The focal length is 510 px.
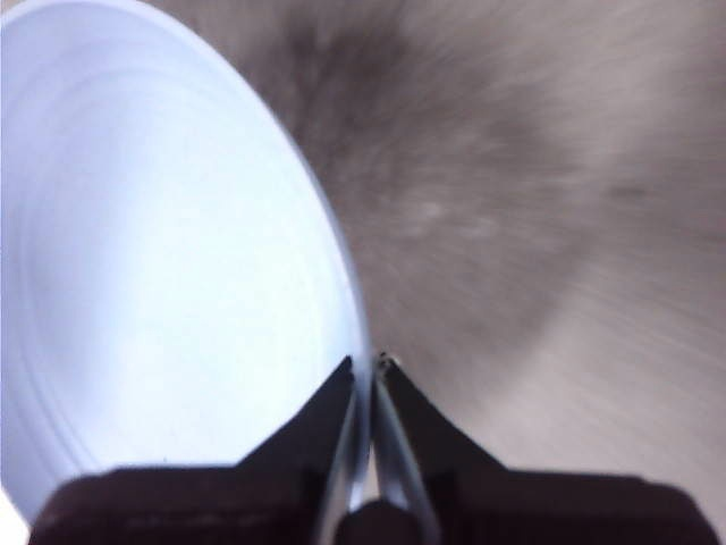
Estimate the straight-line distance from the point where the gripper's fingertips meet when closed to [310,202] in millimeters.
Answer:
52

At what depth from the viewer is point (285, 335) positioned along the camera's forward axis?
0.542 ft

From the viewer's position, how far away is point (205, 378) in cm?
18.3

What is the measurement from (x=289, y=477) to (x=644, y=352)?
18.1cm

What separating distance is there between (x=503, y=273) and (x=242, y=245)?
0.352 feet

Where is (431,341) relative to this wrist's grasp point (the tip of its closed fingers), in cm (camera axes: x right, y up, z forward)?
(2.6, -0.5, 9.0)

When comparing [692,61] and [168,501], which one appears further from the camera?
[692,61]

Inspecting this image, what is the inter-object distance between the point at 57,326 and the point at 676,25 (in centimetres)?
25.9

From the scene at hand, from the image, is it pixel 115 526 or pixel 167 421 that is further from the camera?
pixel 167 421

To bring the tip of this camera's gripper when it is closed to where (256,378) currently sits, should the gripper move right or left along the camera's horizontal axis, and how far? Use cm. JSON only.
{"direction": "left", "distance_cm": 3.9}

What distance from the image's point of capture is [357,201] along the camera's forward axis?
229 mm

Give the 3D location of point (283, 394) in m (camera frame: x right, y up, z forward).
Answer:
(-0.029, -0.041, 0.169)

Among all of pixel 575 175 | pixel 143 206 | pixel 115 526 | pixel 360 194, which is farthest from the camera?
pixel 360 194

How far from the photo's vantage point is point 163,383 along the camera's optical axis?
0.191m

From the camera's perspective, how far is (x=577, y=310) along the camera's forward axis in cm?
20.4

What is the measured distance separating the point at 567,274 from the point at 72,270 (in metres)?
0.192

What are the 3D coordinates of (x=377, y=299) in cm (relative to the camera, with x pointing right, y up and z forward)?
(0.2, -1.3, 23.1)

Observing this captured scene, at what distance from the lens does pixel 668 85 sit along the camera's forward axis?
0.186 metres

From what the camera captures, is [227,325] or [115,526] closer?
[115,526]

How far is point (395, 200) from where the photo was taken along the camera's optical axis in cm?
22.4

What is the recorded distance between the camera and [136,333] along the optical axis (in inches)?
7.55

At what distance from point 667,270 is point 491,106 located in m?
0.092

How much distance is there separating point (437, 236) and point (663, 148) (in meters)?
0.090

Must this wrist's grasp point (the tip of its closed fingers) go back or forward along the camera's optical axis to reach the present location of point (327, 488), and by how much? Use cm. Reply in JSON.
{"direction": "back", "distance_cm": 5.7}

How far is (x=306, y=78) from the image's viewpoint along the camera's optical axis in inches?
9.08

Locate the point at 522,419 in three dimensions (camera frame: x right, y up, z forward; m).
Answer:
(0.063, -0.062, 0.214)

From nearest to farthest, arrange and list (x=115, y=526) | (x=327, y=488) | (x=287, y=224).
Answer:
(x=115, y=526)
(x=327, y=488)
(x=287, y=224)
